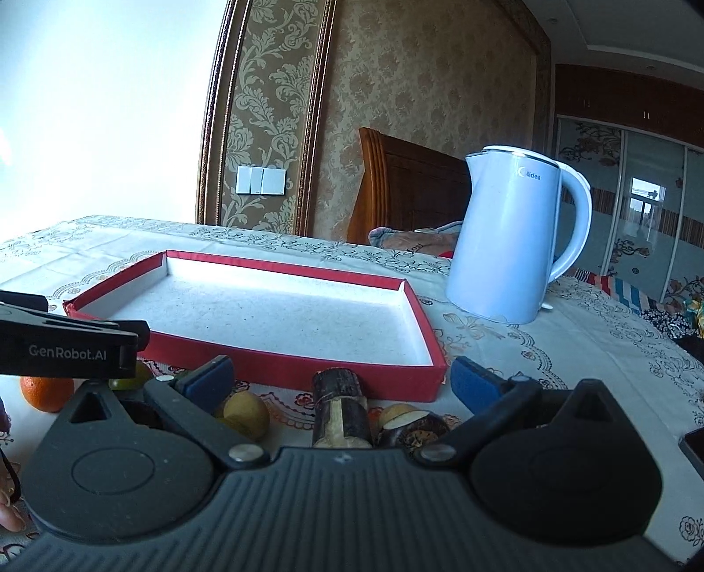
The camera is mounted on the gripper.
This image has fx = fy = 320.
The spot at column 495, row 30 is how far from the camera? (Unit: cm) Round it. Looks like 165 cm.
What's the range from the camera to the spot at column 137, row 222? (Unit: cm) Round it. 68 cm from the camera.
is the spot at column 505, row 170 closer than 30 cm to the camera no
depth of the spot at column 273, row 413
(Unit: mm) Looks like 204 mm.
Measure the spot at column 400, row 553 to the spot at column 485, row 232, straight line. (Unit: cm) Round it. 43 cm or so.
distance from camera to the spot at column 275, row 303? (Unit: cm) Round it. The camera is 37 cm from the spot at column 275, row 303.
